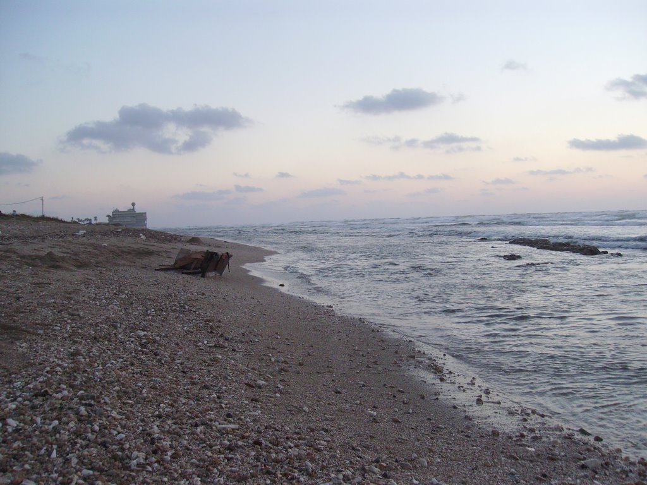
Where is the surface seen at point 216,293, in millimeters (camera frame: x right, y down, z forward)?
(-2565, 1233, 10578)

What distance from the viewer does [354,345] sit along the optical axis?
7.41 metres

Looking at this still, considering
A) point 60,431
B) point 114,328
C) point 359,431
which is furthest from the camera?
point 114,328

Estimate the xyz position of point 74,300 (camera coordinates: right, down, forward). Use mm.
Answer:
(-4178, 982, 7422)

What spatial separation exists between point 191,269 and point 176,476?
35.5 feet

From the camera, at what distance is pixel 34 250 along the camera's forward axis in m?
12.6

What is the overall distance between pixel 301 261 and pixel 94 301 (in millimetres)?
15513

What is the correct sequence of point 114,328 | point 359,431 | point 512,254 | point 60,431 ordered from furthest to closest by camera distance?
point 512,254 → point 114,328 → point 359,431 → point 60,431

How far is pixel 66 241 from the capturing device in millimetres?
16078

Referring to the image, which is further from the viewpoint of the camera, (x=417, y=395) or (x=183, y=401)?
(x=417, y=395)

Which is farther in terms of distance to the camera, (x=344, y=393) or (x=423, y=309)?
(x=423, y=309)

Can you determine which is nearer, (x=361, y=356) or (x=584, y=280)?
(x=361, y=356)

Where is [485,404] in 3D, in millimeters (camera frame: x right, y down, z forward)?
(1898, 1898, 5172)

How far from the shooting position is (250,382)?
204 inches

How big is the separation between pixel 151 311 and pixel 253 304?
2.90 meters

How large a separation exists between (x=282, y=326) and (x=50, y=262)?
6584mm

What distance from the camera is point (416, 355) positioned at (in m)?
7.00

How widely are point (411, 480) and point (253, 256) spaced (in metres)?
21.3

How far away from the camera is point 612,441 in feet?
14.0

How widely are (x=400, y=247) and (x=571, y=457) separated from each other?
2609 centimetres

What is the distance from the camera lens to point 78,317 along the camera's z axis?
6.48 metres

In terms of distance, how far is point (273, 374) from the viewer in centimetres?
564

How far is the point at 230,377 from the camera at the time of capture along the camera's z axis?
205 inches
